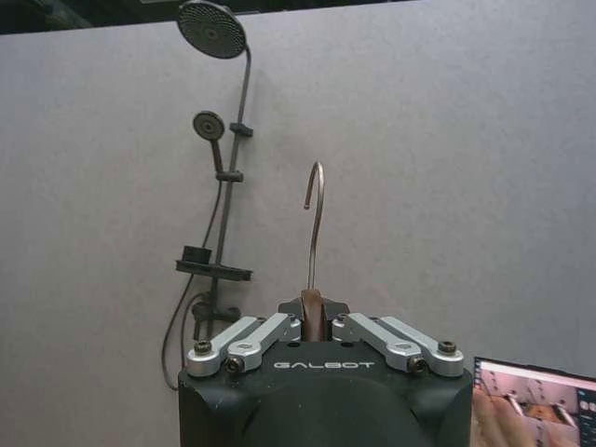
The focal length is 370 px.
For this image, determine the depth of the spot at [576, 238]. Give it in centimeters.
108.8 centimeters
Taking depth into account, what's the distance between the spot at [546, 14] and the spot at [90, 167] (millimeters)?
1883 millimeters
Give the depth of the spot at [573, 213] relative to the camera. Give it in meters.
1.097 meters
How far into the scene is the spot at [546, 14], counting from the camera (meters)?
1.173 meters
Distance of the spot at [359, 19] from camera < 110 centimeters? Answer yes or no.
No
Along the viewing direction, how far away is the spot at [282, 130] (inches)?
56.0 inches
